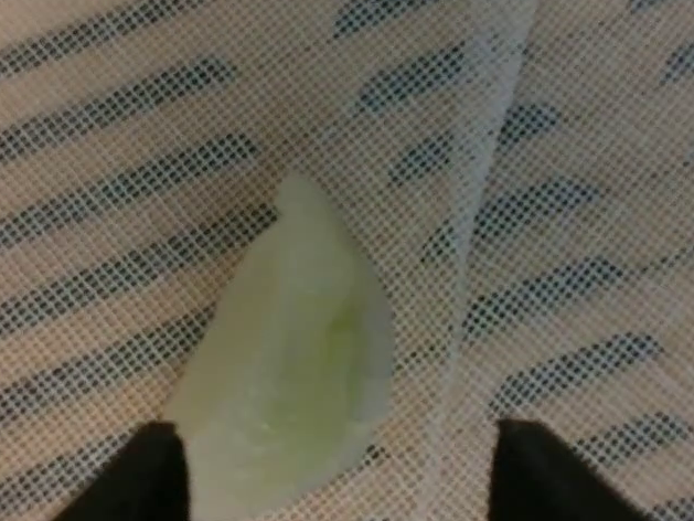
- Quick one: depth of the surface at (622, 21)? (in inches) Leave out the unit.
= 6.4
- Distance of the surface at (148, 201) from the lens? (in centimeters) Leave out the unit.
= 15.7
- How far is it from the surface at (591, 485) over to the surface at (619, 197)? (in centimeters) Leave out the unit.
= 7.0
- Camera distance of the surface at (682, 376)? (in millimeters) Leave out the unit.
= 156
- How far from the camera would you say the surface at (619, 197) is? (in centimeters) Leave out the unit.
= 15.7
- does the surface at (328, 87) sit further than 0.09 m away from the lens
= yes
